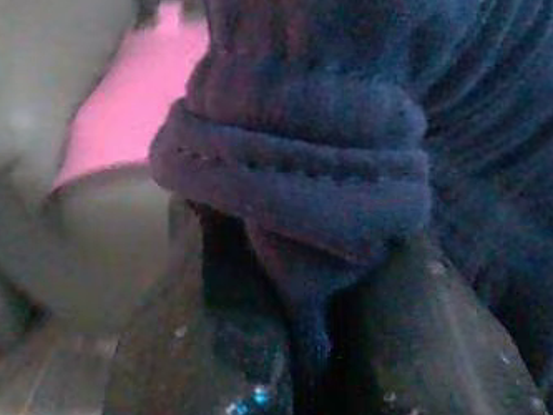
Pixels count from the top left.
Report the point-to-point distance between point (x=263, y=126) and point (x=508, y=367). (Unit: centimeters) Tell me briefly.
Roughly 3.3 centimeters.
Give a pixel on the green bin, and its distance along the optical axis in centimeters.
I can't spot any green bin.
